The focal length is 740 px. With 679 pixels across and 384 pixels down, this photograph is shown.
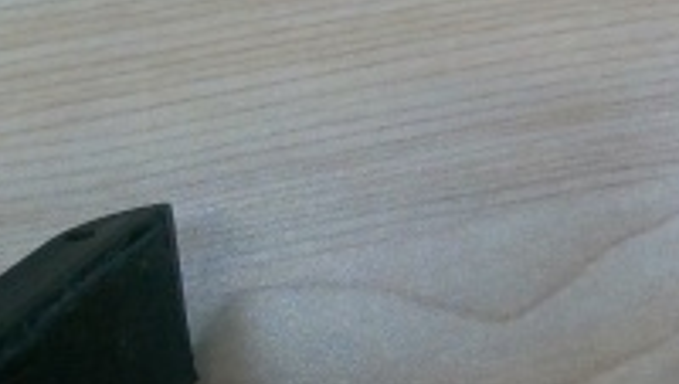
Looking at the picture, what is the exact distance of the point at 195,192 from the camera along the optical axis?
0.376 feet

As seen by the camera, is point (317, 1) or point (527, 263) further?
point (317, 1)

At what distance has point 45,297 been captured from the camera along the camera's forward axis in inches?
2.72

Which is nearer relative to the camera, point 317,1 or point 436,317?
point 436,317

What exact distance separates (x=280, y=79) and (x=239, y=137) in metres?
0.012

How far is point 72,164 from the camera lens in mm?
120

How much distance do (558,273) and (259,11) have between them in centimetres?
6.7

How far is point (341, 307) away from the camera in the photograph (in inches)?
4.06

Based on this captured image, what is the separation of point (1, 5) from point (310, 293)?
0.077 m

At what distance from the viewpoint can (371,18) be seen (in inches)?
4.92

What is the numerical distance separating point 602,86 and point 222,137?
6.0cm

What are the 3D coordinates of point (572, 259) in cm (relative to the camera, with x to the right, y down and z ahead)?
(3.3, 1.0, 10.1)

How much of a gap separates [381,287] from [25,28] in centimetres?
7.7

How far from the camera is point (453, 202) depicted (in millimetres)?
107

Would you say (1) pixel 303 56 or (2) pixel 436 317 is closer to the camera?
(2) pixel 436 317

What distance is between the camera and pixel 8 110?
0.126 m

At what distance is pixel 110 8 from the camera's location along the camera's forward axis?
0.134 m

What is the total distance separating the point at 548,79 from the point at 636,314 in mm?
41

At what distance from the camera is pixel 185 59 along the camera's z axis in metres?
0.126

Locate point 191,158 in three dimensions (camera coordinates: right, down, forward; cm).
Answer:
(-2.2, -0.5, 11.7)

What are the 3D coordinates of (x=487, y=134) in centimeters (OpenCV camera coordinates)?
(2.3, -0.9, 11.2)
